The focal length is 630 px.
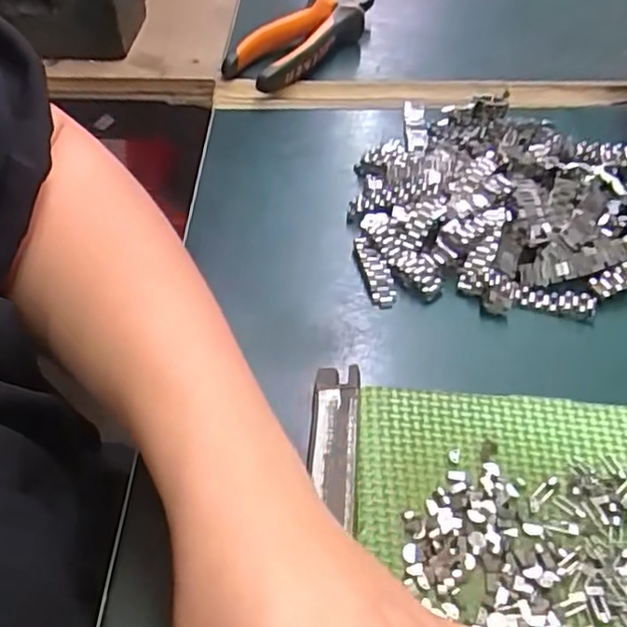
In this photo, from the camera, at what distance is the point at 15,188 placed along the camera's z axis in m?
0.230

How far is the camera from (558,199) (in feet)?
1.248

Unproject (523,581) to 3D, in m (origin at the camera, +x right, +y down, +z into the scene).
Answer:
(0.076, 0.100, 0.240)

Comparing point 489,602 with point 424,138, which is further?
point 424,138

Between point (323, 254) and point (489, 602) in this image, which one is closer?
point (489, 602)

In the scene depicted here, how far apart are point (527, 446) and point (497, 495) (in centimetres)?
3.1

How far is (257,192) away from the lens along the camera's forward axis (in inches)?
16.22

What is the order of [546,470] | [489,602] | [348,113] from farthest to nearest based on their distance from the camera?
[348,113]
[546,470]
[489,602]

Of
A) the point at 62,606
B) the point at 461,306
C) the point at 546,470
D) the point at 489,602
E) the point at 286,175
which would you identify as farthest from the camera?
the point at 286,175

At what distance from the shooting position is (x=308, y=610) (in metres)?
0.160

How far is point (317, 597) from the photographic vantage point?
0.534ft

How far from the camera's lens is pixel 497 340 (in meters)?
0.341

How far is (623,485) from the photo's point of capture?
0.271 m

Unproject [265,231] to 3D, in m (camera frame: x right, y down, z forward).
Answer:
(-0.031, -0.049, 0.388)

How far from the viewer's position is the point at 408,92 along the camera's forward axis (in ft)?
1.570

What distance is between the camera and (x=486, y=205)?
1.200 feet

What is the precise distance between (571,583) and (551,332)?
0.138 m

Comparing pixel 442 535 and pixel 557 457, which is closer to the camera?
pixel 442 535

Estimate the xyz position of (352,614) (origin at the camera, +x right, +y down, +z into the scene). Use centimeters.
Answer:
(1.0, 7.8, 16.2)

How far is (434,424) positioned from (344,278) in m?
0.105

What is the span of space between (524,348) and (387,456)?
0.107 metres

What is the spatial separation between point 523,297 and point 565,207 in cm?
6.4

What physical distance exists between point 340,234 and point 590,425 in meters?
0.166
